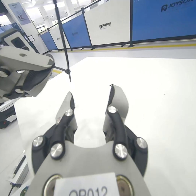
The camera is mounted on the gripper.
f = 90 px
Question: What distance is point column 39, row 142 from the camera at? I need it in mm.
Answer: It's roughly 64 mm from the lens.

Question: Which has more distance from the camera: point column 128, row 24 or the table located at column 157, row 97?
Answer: Point column 128, row 24 lies farther out.

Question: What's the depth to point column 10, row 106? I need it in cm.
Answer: About 125.3 cm from the camera.

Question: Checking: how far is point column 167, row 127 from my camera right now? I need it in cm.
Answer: Roughly 19.5 cm.

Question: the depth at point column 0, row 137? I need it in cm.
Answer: That's 123.7 cm.

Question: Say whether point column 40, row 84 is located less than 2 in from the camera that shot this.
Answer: no

